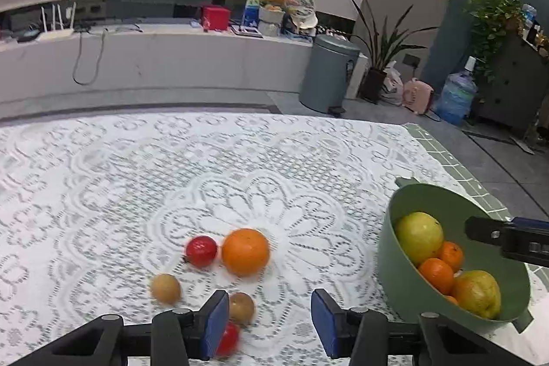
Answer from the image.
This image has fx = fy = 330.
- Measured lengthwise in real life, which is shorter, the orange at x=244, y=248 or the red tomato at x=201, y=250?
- the red tomato
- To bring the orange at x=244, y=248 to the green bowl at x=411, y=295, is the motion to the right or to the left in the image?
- right
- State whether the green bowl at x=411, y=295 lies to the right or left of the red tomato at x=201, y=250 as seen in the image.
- right
